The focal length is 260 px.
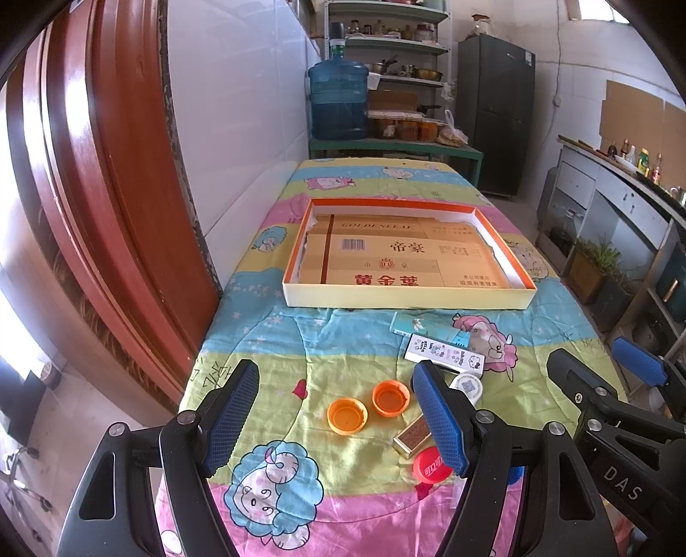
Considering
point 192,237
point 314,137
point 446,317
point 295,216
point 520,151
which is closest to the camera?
point 192,237

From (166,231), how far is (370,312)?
0.717 feet

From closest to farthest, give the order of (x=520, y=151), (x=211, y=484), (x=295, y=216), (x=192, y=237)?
(x=211, y=484), (x=192, y=237), (x=295, y=216), (x=520, y=151)

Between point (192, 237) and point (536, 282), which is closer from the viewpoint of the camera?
point (192, 237)

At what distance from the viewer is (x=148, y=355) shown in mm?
252

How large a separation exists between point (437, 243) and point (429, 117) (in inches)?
85.38

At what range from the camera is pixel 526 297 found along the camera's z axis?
262mm

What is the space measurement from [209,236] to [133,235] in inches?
4.54

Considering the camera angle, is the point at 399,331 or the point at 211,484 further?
the point at 399,331

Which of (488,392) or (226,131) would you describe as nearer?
(488,392)

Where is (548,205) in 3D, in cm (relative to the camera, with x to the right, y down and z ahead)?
(131.2, -54.9, 118.8)

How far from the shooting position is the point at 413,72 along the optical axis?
1.52 metres

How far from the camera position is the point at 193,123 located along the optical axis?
204mm

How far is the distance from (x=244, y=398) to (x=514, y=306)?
12.27 inches

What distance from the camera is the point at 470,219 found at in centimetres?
43.0

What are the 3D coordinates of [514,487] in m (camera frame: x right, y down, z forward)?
(0.144, 0.157, 0.133)

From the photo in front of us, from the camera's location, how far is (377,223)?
42.2 cm

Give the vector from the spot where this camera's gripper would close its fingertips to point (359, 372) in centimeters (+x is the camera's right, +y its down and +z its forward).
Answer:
(1.9, 3.6, 9.8)

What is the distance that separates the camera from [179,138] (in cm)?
18.8

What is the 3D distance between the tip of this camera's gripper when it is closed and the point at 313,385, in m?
0.10

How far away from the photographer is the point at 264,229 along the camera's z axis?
42.9cm

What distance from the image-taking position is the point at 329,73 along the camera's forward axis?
823mm

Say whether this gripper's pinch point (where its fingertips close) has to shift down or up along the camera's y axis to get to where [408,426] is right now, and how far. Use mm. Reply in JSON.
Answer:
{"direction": "down", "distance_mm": 64}

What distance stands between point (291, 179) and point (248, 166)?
28.2cm

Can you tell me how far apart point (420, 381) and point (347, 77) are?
3.939 ft

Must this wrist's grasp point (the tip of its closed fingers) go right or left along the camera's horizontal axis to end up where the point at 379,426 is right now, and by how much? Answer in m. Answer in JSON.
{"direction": "right", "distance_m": 0.034}

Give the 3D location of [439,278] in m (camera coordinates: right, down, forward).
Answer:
(0.130, -0.020, 0.320)
